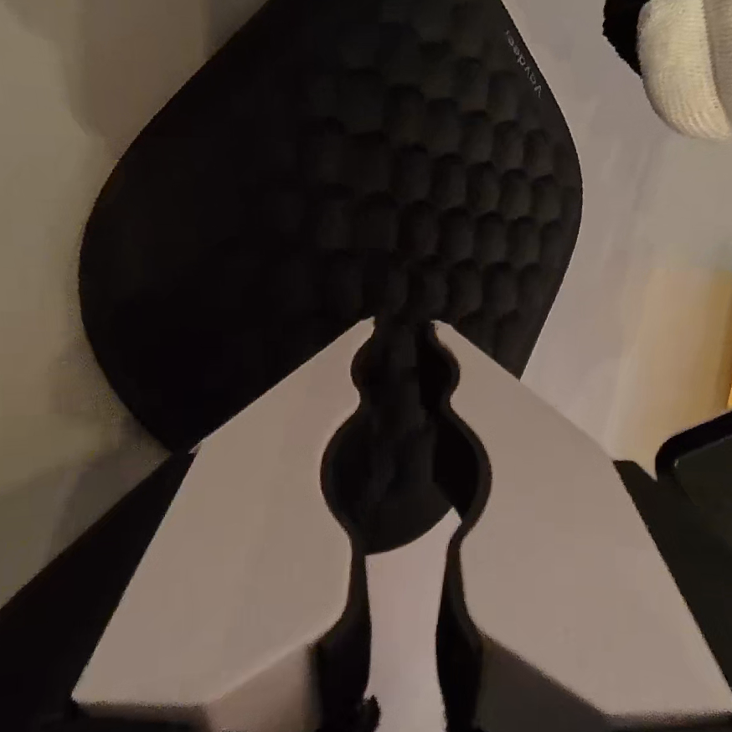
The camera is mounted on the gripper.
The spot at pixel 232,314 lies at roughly 15.0 cm from the camera.
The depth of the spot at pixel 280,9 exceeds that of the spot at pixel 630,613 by 10.3 cm.
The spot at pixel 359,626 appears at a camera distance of 7.8 cm.
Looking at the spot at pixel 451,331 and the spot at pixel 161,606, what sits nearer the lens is the spot at pixel 161,606.
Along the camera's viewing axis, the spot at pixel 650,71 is 15.2 cm out.
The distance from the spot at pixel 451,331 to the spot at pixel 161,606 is 7.3 cm.
